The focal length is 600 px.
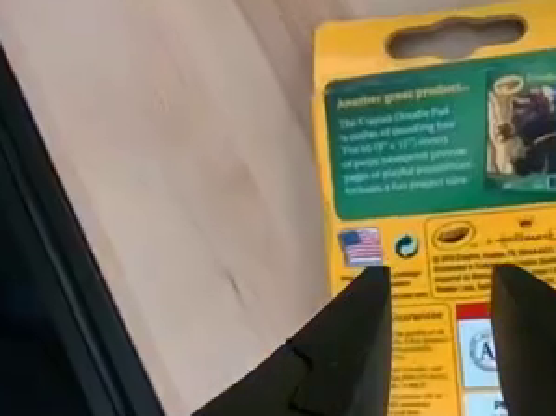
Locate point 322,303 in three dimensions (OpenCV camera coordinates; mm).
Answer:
(12, 25, 159)

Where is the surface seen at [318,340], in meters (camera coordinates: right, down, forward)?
(0.005, 0.017, 0.076)

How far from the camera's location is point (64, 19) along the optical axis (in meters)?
0.19

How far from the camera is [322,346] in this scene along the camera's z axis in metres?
0.07

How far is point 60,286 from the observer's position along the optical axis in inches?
7.49

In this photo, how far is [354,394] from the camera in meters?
0.06

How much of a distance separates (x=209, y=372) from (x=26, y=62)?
10.6 centimetres

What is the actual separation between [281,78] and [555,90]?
0.230 feet

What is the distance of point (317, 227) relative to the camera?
0.16m

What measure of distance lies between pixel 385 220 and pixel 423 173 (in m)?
0.01

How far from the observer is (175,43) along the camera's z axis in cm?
17.5

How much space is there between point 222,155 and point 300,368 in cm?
10.7

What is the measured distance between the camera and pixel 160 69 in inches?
6.96

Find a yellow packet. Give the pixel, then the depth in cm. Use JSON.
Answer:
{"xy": [482, 220], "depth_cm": 13.6}

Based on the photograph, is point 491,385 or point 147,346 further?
point 147,346

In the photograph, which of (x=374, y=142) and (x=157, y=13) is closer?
(x=374, y=142)

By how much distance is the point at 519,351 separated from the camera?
0.08 metres
